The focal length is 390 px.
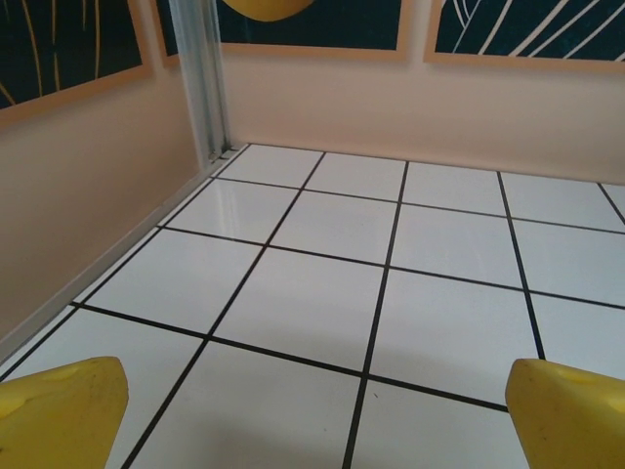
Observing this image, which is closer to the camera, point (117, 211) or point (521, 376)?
point (521, 376)

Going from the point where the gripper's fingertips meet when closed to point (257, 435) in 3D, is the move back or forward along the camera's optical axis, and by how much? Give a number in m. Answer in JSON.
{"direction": "forward", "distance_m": 0.098}

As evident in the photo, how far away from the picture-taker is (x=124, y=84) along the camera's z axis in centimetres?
38.4

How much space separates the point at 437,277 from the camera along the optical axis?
11.33 inches

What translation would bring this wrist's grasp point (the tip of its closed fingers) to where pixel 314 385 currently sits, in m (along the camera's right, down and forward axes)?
(0.001, 0.048, 0.121)

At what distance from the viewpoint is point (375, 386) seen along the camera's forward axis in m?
0.214

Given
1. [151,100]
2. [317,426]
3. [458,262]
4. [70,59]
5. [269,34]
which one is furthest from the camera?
[269,34]

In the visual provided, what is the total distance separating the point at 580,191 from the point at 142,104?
466mm

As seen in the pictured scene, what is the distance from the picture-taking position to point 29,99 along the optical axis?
0.295 m

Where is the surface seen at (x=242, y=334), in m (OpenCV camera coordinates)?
(-0.043, 0.062, 0.244)

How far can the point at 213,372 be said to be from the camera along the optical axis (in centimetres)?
22.1

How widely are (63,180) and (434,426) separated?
1.101 feet

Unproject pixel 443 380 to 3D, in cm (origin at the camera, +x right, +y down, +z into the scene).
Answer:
(7.5, 8.1, 21.6)

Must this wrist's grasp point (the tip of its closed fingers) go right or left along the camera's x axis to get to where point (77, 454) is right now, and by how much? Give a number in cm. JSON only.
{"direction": "left", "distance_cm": 4.8}

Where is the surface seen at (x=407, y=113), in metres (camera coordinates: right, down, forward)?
(0.117, -0.148, 0.464)

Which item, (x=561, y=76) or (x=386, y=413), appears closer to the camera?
(x=386, y=413)

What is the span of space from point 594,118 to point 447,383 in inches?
14.45

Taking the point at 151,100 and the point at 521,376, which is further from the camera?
the point at 151,100

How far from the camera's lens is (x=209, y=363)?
0.226 m

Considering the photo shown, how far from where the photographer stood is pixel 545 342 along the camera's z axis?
23.7cm

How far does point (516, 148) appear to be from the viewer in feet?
1.474

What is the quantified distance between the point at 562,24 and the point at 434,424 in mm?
399

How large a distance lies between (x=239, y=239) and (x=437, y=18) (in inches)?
12.23

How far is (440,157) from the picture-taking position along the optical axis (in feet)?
1.574

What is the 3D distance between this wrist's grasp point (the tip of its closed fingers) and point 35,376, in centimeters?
6.1

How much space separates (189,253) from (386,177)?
22.4 centimetres

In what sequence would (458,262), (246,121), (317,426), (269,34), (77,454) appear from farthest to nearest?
(246,121), (269,34), (458,262), (317,426), (77,454)
